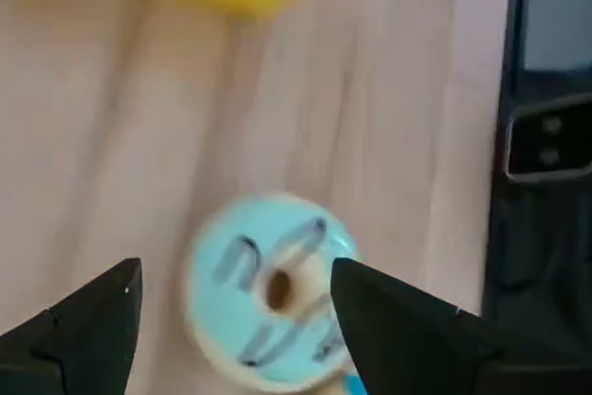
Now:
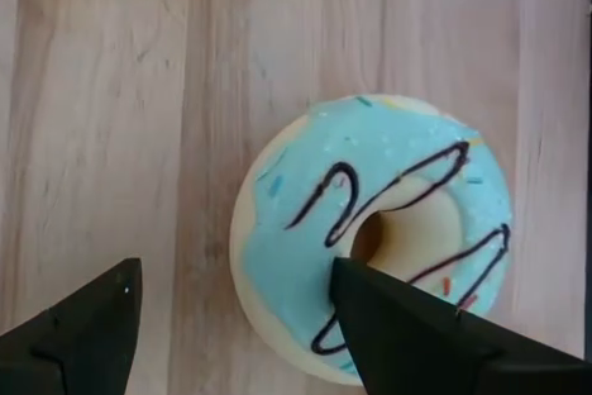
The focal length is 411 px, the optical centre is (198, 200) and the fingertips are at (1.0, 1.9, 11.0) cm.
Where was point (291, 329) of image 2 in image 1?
[224, 347]
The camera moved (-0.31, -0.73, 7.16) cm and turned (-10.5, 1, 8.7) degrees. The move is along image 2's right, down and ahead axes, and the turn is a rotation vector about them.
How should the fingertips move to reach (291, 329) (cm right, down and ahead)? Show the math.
Same point in image 1: (224, 347)
Lens distortion: small
With the camera's turn undone = (224, 347) rotated by (10.5, -1, -8.7) degrees = (231, 262)
Parallax in y = 262 - 329 = -67 px
Pixels from centre = 262 - 200 = 62 px
Depth = (focal length * move down - pixels from centre * move ahead) / parallax = (411 * (-0.73) - 62 * 7.16) / (-67) = (-300.03 - 443.92) / (-67) = -743.95 / (-67) = 11.1 cm
Right of the camera = (x - centre x) * depth / focal length = (291 - 198) * 11.1 / 411 = 2.5 cm
Down from the camera = (y - centre y) * depth / focal length = (329 - 200) * 11.1 / 411 = 3.5 cm
Offset = (right, down, depth) - fingertips = (2.5, 3.5, 11.1) - (1.0, 1.9, 11.0) = (1.5, 1.6, 0.1) cm
Is that point where the fingertips would close? maybe
